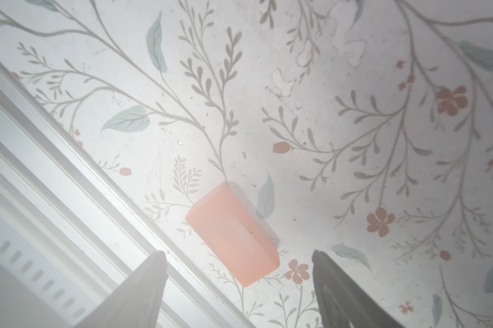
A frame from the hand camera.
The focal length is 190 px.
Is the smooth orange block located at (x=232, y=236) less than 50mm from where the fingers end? yes
